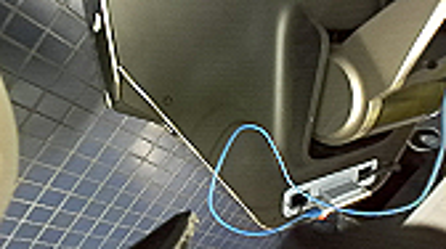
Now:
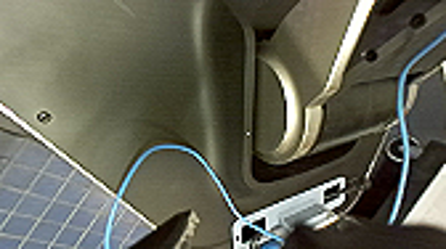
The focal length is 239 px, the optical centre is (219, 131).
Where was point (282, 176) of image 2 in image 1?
[330, 155]
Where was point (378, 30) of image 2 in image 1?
[441, 46]
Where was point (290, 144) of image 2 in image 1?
[351, 128]
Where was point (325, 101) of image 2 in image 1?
[386, 97]
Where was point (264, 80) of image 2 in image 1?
[331, 77]
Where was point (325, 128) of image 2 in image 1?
[381, 117]
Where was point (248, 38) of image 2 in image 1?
[323, 42]
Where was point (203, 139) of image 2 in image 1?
[272, 122]
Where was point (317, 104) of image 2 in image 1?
[379, 99]
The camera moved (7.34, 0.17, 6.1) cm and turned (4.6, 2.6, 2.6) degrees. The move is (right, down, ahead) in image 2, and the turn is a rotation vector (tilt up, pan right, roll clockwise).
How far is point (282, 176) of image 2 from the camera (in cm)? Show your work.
In image 1: (330, 155)
Lens distortion: small
With the camera's turn undone = (330, 155) rotated by (-4.6, -2.6, -2.6) degrees = (320, 169)
Disparity in x = 320 − 282 = 38 px
Pixels from centre = 320 − 219 = 101 px
Depth = (focal length × move right − pixels from centre × move ahead) ÷ disparity = (239 × 7.34 − 101 × 6.1) ÷ 38 = (1754.26 − 616.1) ÷ 38 = 1138.16 ÷ 38 = 30.0 cm
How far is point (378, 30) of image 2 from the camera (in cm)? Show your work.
In image 1: (441, 46)
Lens distortion: small
With the camera's turn undone = (441, 46) rotated by (-4.6, -2.6, -2.6) degrees = (413, 61)
Disparity in x = 413 − 378 = 35 px
Pixels from centre = 413 − 219 = 194 px
Depth = (focal length × move right − pixels from centre × move ahead) ÷ disparity = (239 × 7.34 − 194 × 6.1) ÷ 35 = (1754.26 − 1183.4) ÷ 35 = 570.86 ÷ 35 = 16.3 cm
